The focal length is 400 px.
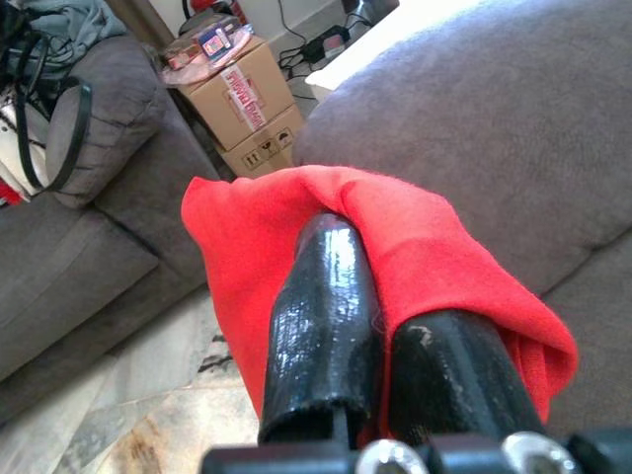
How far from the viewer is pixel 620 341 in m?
0.270

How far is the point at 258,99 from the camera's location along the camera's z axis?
973 mm

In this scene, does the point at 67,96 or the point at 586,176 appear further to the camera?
the point at 67,96

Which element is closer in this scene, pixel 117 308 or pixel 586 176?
pixel 586 176

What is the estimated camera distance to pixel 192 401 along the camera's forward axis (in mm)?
890

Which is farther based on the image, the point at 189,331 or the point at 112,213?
the point at 189,331

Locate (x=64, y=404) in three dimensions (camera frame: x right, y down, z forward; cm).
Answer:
(-65.1, 45.0, 103.1)

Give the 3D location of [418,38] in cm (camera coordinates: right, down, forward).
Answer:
(9.1, -17.2, 35.5)

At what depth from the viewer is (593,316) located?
28.5 centimetres

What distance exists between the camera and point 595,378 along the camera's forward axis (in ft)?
0.882

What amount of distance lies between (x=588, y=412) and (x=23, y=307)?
92.2 centimetres

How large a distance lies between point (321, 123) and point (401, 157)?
90 mm

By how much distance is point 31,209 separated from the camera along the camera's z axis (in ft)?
2.647

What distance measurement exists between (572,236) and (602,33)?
154mm

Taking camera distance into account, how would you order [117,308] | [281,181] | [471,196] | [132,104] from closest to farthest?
[281,181] < [471,196] < [132,104] < [117,308]

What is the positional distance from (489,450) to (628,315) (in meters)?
0.293

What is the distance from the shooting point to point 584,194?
0.914 ft

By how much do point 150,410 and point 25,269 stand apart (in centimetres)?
41.3

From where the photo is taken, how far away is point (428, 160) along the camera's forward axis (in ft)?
0.944

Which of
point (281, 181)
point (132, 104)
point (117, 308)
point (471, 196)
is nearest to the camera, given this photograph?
point (281, 181)

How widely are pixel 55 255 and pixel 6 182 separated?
0.155 m

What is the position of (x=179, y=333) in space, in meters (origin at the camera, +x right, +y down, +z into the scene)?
(-0.350, 0.262, 1.020)

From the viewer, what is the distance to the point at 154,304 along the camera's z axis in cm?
94.8
